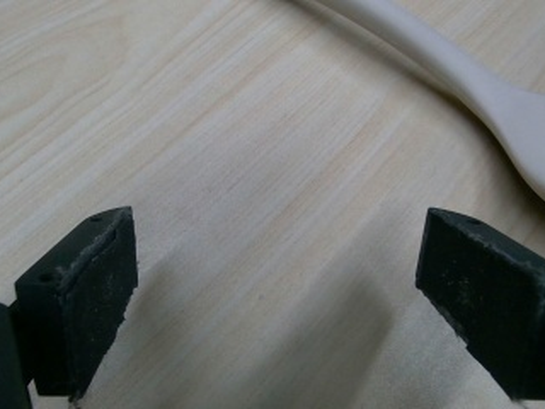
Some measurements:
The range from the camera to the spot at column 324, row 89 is 15 cm.
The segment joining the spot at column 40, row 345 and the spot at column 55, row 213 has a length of 7 cm.
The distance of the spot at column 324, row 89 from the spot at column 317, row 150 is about 3 cm.
